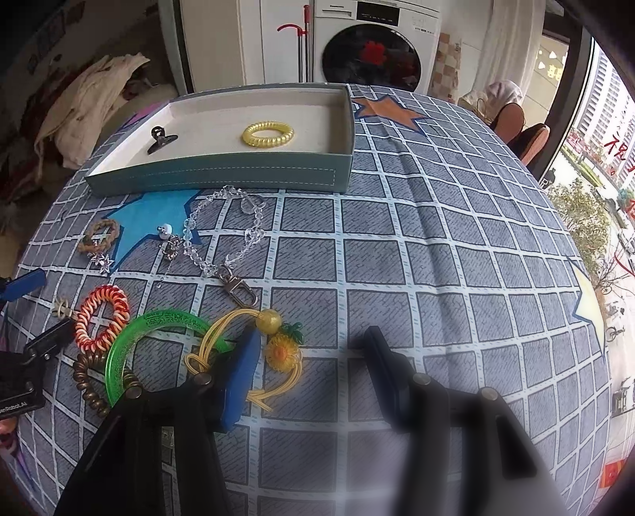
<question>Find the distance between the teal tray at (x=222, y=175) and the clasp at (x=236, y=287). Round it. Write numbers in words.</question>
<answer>ten centimetres</answer>
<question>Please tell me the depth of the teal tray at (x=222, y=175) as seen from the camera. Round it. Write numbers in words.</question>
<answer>eighteen centimetres</answer>
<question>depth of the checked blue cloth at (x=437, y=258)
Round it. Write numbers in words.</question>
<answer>fifteen centimetres</answer>
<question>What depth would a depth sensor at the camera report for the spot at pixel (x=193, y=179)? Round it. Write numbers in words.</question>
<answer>eighteen centimetres</answer>
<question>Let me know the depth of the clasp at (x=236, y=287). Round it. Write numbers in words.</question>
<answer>fourteen centimetres</answer>
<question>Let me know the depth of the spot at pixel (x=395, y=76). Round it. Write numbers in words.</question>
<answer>eighty-seven centimetres</answer>
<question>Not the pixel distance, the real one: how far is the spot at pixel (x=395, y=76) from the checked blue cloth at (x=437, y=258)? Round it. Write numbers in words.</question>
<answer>one hundred twenty-four centimetres</answer>
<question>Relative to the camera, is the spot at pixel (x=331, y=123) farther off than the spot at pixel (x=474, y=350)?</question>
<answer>yes</answer>
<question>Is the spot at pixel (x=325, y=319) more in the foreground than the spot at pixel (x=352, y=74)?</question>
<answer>yes</answer>
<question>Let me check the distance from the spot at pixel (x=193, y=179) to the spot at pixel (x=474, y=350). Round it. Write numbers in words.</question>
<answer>twenty-four centimetres</answer>
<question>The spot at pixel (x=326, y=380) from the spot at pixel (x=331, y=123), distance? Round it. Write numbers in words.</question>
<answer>twenty-eight centimetres</answer>
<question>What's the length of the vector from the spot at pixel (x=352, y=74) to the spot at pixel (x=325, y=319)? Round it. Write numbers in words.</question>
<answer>one hundred twenty-seven centimetres</answer>
